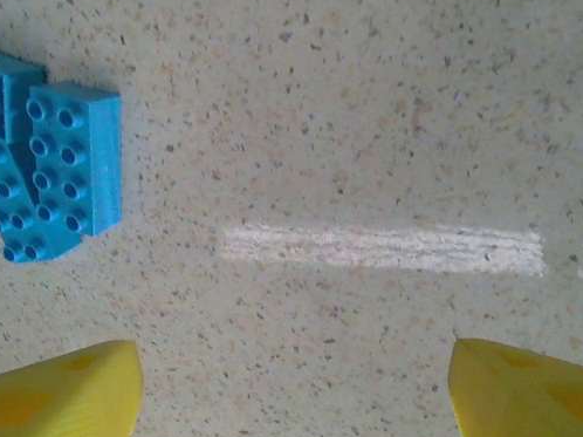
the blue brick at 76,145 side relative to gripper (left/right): left
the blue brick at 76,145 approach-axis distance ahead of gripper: 0.110 m
